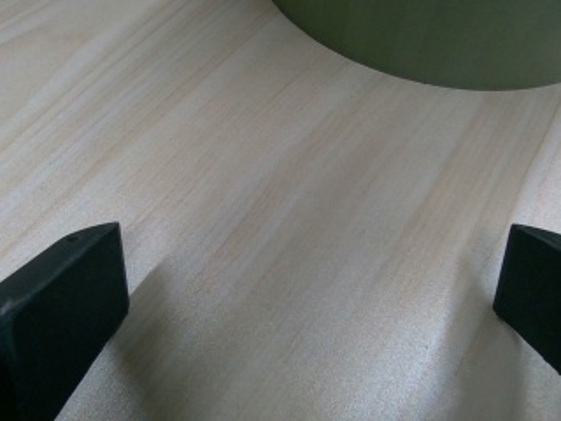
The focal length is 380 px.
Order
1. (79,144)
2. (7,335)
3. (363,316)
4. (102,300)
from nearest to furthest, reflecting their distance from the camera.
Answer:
(7,335) < (102,300) < (363,316) < (79,144)

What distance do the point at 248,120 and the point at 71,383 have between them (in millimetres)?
89

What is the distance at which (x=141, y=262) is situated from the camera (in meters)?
0.103

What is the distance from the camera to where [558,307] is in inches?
2.84

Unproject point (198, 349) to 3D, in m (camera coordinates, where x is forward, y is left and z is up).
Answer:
(0.093, 0.020, -0.034)

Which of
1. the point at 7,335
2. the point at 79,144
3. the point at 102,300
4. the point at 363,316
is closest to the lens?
the point at 7,335

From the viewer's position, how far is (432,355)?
0.093m

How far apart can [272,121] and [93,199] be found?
6.0cm

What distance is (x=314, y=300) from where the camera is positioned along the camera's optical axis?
0.325 feet

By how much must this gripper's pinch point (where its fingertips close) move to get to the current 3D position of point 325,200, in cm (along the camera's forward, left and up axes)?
(-0.1, -0.5, 1.0)

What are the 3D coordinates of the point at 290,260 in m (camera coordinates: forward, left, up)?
(0.104, -0.003, -0.014)

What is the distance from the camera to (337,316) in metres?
0.097

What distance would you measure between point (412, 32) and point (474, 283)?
0.078m

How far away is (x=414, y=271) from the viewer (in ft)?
0.338

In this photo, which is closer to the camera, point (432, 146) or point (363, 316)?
point (363, 316)

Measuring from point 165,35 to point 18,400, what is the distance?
13.0cm

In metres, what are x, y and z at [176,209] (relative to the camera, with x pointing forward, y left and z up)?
(0.110, 0.030, 0.000)

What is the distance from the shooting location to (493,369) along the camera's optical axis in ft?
0.302

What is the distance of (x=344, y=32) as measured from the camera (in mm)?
131

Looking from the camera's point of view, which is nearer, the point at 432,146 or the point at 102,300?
the point at 102,300

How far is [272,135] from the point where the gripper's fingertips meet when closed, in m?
0.035

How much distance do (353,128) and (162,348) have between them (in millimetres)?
86

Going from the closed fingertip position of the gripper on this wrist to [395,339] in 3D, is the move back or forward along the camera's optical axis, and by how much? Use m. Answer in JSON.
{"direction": "back", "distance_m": 0.019}

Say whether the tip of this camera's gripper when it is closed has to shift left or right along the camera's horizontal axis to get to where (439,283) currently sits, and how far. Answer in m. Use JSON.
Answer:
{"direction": "right", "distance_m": 0.034}

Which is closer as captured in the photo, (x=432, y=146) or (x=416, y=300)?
(x=416, y=300)

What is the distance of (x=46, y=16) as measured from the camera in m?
0.148

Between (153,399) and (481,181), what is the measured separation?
0.109m
